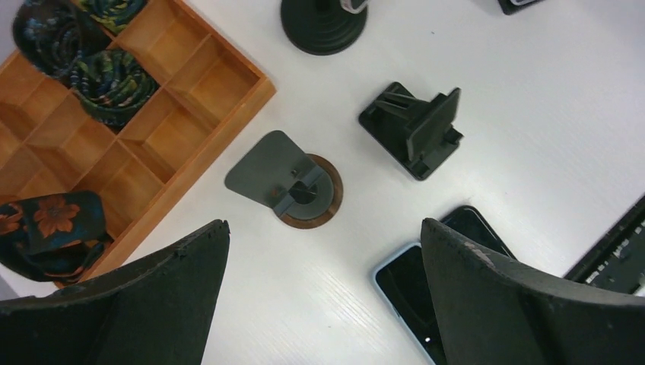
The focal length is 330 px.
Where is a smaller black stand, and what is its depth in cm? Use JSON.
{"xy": [408, 123], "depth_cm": 31.5}
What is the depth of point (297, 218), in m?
0.402
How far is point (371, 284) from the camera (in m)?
0.402
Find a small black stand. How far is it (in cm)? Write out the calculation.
Position in the image: (323, 28)
Edge pixels: (283, 27), (363, 27)
Apparent span = 363 - 283 = 80 px
Physical span ≈ 10.2 cm
Depth = focal length × physical span / apparent span = 330 × 10.2 / 80 = 42.1 cm
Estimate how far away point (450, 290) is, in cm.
11.1
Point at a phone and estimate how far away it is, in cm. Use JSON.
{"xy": [399, 274], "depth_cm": 39.1}
